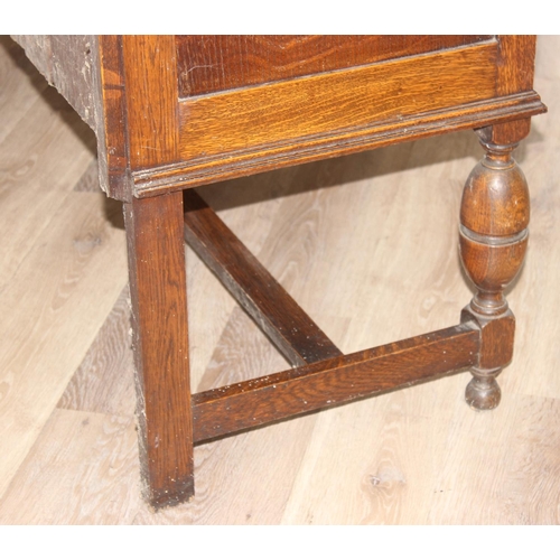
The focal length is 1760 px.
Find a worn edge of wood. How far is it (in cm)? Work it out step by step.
Location: (334, 145)
Edges: (136, 185), (542, 104)
Apparent size = √((542 - 136)² + (185 - 104)²) = 414 px
Physical size ≈ 43.7 cm
Depth = focal length × physical size / apparent size = 1760 × 43.7 / 414 = 185.8 cm
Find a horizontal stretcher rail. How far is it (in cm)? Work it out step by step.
Location: (334, 381)
Edges: (193, 419), (479, 343)
Apparent size = √((479 - 193)² + (419 - 343)²) = 296 px
Physical size ≈ 34.9 cm
Depth = focal length × physical size / apparent size = 1760 × 34.9 / 296 = 207.5 cm
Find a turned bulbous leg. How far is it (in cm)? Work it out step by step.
Location: (493, 260)
Edges: (486, 408), (497, 146)
Apparent size = √((497 - 486)² + (408 - 146)²) = 262 px
Physical size ≈ 30.7 cm
Depth = focal length × physical size / apparent size = 1760 × 30.7 / 262 = 206.2 cm
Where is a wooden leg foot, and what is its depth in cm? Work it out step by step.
Location: (160, 346)
Edges: (154, 198), (169, 503)
Apparent size = √((169 - 154)² + (503 - 198)²) = 305 px
Physical size ≈ 33.5 cm
Depth = focal length × physical size / apparent size = 1760 × 33.5 / 305 = 193.3 cm
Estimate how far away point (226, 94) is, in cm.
178.9
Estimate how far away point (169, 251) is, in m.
1.88
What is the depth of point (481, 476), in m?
2.13
